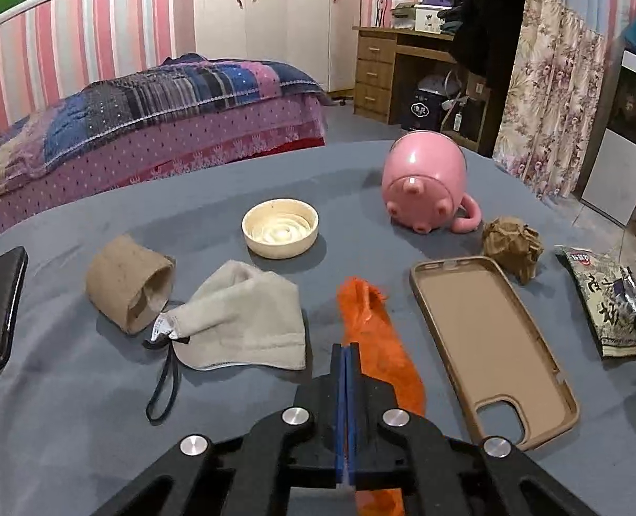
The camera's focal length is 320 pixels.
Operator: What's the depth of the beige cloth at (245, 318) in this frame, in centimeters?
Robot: Approx. 18.7 cm
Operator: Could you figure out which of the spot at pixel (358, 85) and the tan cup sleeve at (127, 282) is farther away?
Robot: The spot at pixel (358, 85)
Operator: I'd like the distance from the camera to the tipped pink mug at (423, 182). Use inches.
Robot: Approx. 9.5 in
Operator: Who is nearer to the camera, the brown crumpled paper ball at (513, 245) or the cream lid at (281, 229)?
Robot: The brown crumpled paper ball
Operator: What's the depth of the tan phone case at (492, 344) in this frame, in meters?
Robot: Approx. 0.178 m
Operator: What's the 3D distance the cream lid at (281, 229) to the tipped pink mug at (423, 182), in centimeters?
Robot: Approx. 12.0 cm
